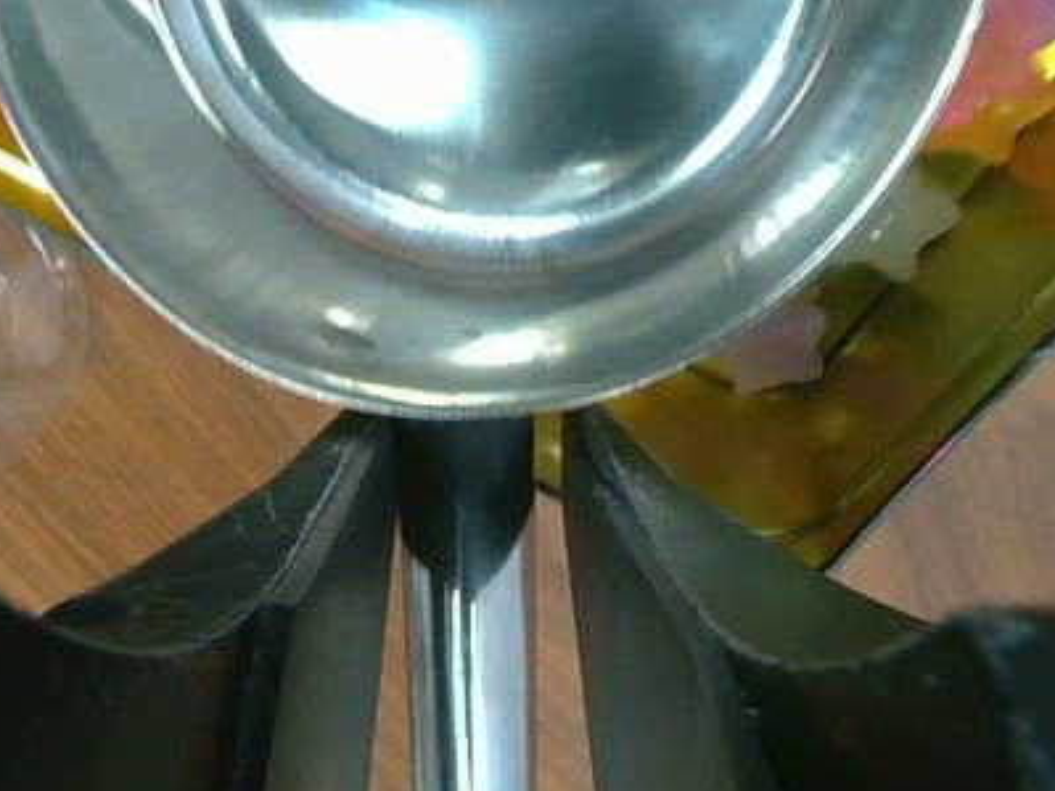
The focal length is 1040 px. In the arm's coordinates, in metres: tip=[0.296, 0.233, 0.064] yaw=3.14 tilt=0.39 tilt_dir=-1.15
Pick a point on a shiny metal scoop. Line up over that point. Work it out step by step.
Shiny metal scoop: pixel (474, 62)
Where the gripper would land: (477, 414)
Error right in the image ≈ 0.000 m
Error up in the image ≈ 0.052 m
Image right, in the arm's axes = (cos(yaw), sin(yaw)) = (cos(3.14), sin(3.14)) = (-1.000, 0.002)
Image up, in the arm's axes = (-sin(yaw), cos(yaw)) = (-0.002, -1.000)
Move = error right × image right + error up × image up = 0.000 × (-1.000, 0.002) + 0.052 × (-0.002, -1.000) = (0.000, -0.052) m
New position = tip + move = (0.296, 0.233) + (0.000, -0.052) = (0.296, 0.181) m
Distance to move = √(0.000² + (-0.052)²) = 0.052 m
Lined up already (within 0.02 m)? 0.052 ≥ 0.02, so no
